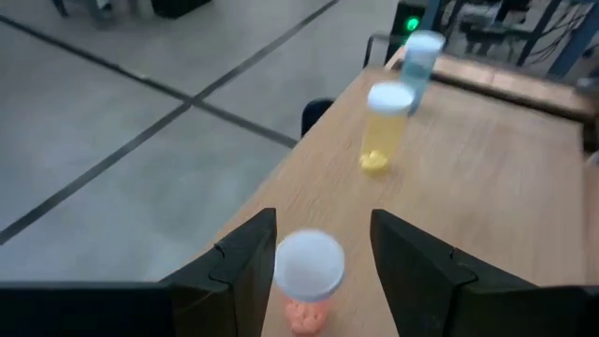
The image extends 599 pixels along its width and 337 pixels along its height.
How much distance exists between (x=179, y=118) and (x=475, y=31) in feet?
7.18

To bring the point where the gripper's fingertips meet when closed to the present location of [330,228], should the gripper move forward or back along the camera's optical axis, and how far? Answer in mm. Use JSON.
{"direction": "forward", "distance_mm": 77}

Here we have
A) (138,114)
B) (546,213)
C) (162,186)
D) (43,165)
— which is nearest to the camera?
(546,213)

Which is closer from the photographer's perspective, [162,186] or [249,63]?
[162,186]

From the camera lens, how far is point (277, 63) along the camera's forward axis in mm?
2176

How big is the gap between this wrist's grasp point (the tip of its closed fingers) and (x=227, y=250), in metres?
0.05

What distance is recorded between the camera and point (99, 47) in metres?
2.33

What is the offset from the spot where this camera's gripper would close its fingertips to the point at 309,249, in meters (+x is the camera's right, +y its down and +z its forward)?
(-0.007, 0.010, 0.003)

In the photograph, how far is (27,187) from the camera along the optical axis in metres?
1.43

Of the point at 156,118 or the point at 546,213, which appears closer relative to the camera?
the point at 546,213

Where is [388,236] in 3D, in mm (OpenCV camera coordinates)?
(26, 19, 90)

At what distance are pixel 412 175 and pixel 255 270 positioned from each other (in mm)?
171

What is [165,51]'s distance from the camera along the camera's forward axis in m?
2.29

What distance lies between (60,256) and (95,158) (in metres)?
0.55

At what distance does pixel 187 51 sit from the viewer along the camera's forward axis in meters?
2.28

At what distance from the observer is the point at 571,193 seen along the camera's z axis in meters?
0.21

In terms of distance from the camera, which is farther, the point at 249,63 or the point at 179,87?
the point at 249,63

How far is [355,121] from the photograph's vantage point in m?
0.25

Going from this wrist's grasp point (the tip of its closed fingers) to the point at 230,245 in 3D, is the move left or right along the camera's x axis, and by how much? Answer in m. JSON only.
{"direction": "left", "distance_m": 0.028}

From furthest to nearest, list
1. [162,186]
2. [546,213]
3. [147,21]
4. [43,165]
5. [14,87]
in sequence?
[147,21] > [14,87] > [43,165] > [162,186] > [546,213]

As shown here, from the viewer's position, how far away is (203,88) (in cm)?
196.3

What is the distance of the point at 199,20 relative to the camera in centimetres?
265.1

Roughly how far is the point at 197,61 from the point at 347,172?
7.432ft

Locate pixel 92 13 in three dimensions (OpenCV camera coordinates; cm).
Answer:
(-184.7, -139.0, 264.5)

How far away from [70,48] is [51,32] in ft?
1.15

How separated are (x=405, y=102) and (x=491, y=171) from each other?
0.10 m

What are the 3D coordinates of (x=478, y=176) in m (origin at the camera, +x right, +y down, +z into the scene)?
(0.127, 0.004, 0.216)
